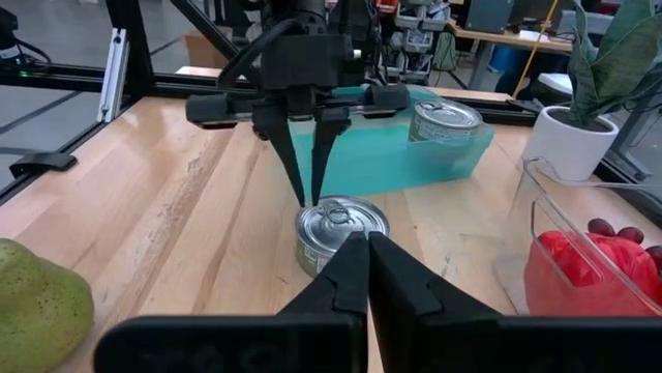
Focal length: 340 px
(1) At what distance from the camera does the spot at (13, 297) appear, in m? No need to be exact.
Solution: 0.18 m
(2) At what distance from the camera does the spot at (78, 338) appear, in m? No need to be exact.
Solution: 0.21 m
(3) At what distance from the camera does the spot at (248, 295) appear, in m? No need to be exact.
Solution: 0.27 m
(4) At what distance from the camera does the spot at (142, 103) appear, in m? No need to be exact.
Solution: 0.56 m
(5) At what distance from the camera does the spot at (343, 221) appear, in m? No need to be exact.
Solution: 0.29 m
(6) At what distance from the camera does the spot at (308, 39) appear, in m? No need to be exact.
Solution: 0.21 m
